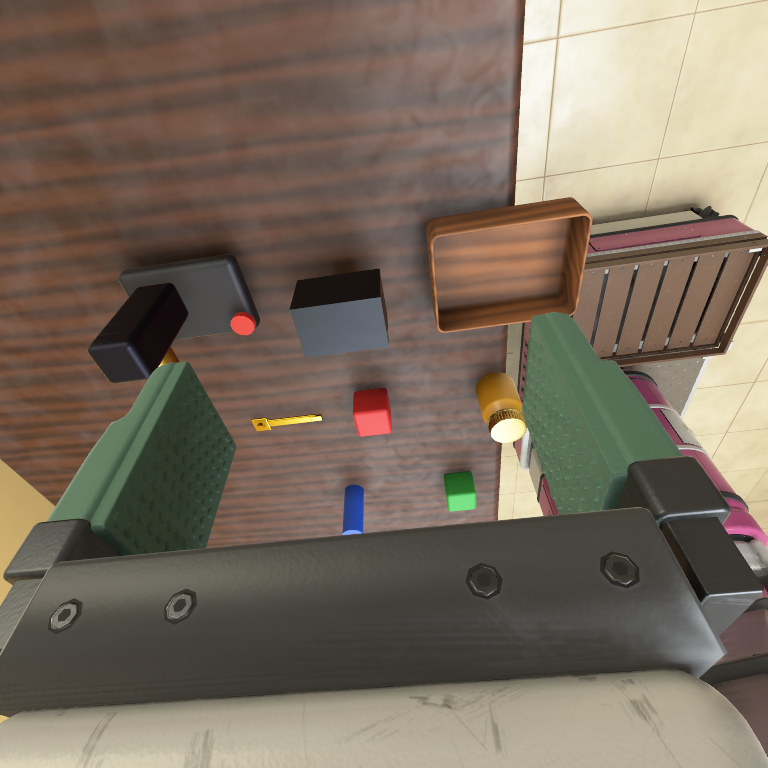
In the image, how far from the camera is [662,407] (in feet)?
3.845

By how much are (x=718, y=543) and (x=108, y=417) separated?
75.8 centimetres

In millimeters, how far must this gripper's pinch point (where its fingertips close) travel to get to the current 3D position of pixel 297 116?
379

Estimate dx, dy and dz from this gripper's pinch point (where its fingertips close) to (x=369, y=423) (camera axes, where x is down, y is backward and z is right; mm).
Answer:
(54, -477, -15)

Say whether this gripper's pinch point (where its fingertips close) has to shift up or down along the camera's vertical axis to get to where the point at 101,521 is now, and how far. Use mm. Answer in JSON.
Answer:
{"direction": "down", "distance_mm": 26}

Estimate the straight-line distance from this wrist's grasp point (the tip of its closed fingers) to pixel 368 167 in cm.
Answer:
37.4

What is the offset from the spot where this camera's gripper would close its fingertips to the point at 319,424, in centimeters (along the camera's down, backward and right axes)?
(6.2, -54.9, -9.6)

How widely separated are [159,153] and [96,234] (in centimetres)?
12.4

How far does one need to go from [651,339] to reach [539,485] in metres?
0.567

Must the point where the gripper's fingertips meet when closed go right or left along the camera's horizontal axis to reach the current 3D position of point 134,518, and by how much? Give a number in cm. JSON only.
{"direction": "left", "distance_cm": 4.8}

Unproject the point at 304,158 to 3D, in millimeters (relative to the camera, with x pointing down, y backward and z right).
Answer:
(-223, -428, -79)

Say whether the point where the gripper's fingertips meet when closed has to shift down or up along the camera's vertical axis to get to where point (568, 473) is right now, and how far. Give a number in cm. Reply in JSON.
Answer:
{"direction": "down", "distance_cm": 1.9}

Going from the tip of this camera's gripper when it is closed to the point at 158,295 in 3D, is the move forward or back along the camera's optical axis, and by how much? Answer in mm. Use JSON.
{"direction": "forward", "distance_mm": 266}

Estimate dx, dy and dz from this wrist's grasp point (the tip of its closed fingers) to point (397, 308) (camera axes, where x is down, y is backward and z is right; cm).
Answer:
(-9.6, -41.3, 2.2)

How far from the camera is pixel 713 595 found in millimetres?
60

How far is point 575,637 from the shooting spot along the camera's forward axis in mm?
52

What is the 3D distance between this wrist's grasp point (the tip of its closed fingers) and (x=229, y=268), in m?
0.380

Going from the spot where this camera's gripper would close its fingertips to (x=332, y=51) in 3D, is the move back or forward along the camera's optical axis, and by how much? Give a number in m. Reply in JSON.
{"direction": "forward", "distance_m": 0.242}

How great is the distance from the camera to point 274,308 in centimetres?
54.0

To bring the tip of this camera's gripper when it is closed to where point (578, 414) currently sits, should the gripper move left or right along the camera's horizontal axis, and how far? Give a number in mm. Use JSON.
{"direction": "right", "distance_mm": 45}
